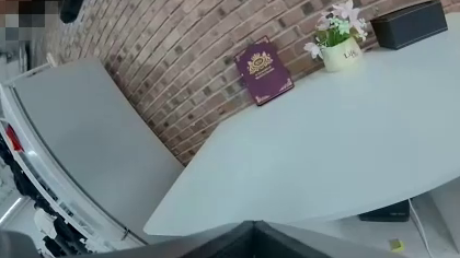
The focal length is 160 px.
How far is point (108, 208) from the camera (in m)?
0.536
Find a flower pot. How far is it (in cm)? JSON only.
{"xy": [341, 42], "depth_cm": 41.1}
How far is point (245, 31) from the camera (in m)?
0.584
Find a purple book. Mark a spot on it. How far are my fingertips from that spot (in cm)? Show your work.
Where the fingertips would meet: pixel (243, 216), depth ~ 10.7 cm
Purple book: pixel (263, 71), depth ~ 57.4 cm
Forward = object depth - fingertip depth = 57.4 - 10.7 = 46.7 cm
Right of the fingertips ~ 4.3 cm
Down from the fingertips ~ -30.0 cm
Total distance = sqrt(forward**2 + right**2 + down**2) = sqrt(46.7**2 + 4.3**2 + (-30.0)**2) = 55.7 cm
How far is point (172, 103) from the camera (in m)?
0.827
